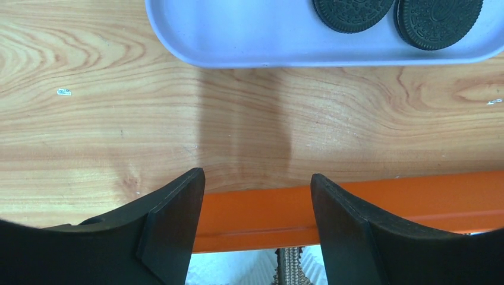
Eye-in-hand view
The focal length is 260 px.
### If you push the dark cookie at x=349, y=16 sideways from its right side, as seen from the camera, does it move toward the gripper or away from the gripper?
A. away from the gripper
B. toward the gripper
B. toward the gripper

### Sideways bump of the dark cookie with the gripper: leading edge is left or right, camera view?
A. right
B. left
A. right

